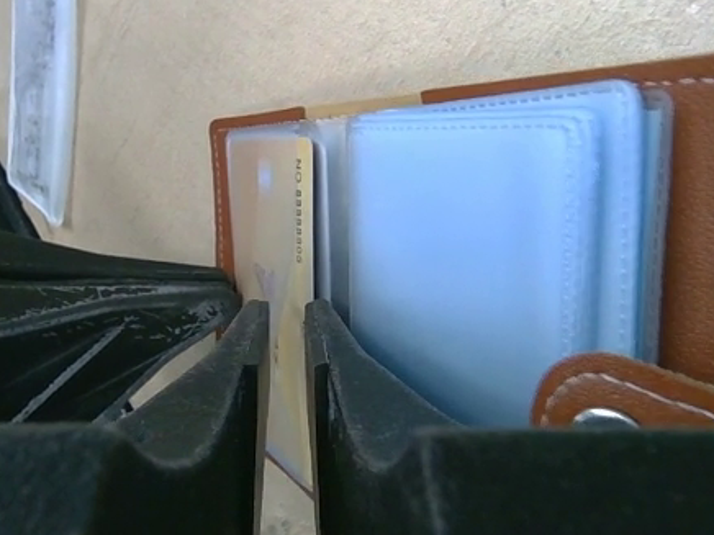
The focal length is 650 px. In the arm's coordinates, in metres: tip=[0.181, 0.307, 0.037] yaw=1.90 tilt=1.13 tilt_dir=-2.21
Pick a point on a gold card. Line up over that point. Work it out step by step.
Gold card: at (271, 161)
Going straight down, the gripper lands at: (367, 301)
Gap right in the picture ~ -0.016 m
Gap up in the picture ~ 0.036 m
Picture right, in the arm's axes = (cos(yaw), sin(yaw)) = (cos(1.90), sin(1.90)) = (-0.323, 0.946)
Picture up, in the arm's axes = (-sin(yaw), cos(yaw)) = (-0.946, -0.323)
Move = gap right * picture right + gap up * picture up = -0.016 * (-0.323, 0.946) + 0.036 * (-0.946, -0.323) = (-0.029, -0.027) m
Goal = tip + move = (0.181, 0.307) + (-0.029, -0.027) = (0.152, 0.280) m
Distance to move = sqrt((-0.029)**2 + (-0.027)**2) = 0.040 m
Lined up to begin with (within 0.02 m)? 0.040 >= 0.02, so no
